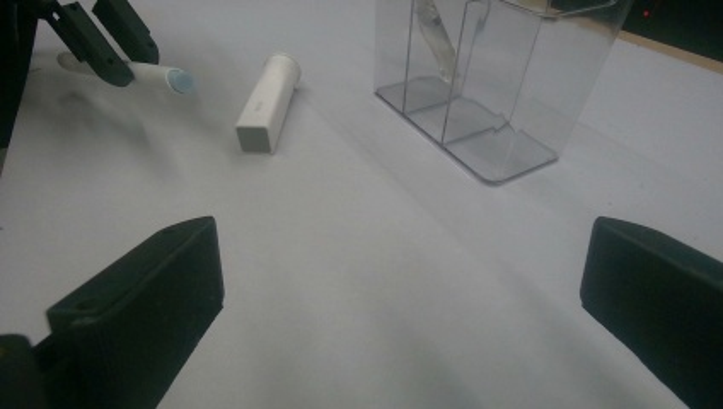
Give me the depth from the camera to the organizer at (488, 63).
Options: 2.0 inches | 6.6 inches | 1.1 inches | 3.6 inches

6.6 inches

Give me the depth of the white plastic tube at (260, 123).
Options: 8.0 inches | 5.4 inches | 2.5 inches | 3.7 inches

8.0 inches

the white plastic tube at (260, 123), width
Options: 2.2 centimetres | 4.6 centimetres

2.2 centimetres

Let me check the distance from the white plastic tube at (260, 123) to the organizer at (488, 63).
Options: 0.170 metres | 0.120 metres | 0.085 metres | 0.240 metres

0.120 metres

